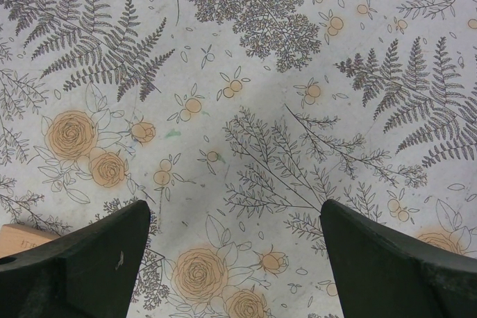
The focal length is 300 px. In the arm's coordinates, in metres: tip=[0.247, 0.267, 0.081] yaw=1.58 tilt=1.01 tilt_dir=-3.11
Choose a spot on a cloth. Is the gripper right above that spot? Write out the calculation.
Cloth: at (234, 110)
Going straight down, the gripper lands at: (239, 207)
Error right in the picture ~ -0.003 m
Error up in the picture ~ 0.075 m
Picture right, in the arm's axes = (cos(yaw), sin(yaw)) = (cos(1.58), sin(1.58)) = (-0.009, 1.000)
Picture up, in the arm's axes = (-sin(yaw), cos(yaw)) = (-1.000, -0.009)
Move = error right * picture right + error up * picture up = -0.003 * (-0.009, 1.000) + 0.075 * (-1.000, -0.009) = (-0.075, -0.004) m
Goal = tip + move = (0.247, 0.267) + (-0.075, -0.004) = (0.172, 0.263) m
Distance to move = sqrt((-0.075)**2 + (-0.004)**2) = 0.075 m
Lined up (within 0.02 m)? 0.075 >= 0.02, so no
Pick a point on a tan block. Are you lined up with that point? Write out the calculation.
Tan block: at (21, 237)
Going straight down, the gripper lands at: (239, 207)
Error right in the picture ~ -0.155 m
Error up in the picture ~ -0.022 m
Picture right, in the arm's axes = (cos(yaw), sin(yaw)) = (cos(1.58), sin(1.58)) = (-0.009, 1.000)
Picture up, in the arm's axes = (-sin(yaw), cos(yaw)) = (-1.000, -0.009)
Move = error right * picture right + error up * picture up = -0.155 * (-0.009, 1.000) + (-0.022) * (-1.000, -0.009) = (0.023, -0.155) m
Goal = tip + move = (0.247, 0.267) + (0.023, -0.155) = (0.270, 0.112) m
Distance to move = sqrt(0.023**2 + (-0.155)**2) = 0.157 m
Lined up (within 0.02 m)? 0.157 >= 0.02, so no
